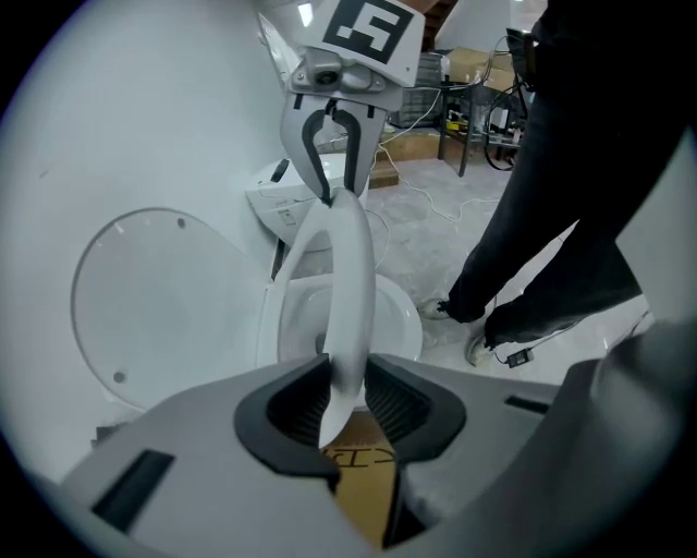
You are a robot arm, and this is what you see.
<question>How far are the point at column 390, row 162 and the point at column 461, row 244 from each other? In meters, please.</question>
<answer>1.054 meters</answer>
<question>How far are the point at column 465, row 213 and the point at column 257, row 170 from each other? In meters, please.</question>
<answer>1.552 meters</answer>
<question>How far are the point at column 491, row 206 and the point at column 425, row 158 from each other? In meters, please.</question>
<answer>0.993 meters</answer>
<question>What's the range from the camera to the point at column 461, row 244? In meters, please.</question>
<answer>0.920 meters</answer>
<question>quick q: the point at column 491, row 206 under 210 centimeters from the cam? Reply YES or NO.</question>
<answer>YES</answer>
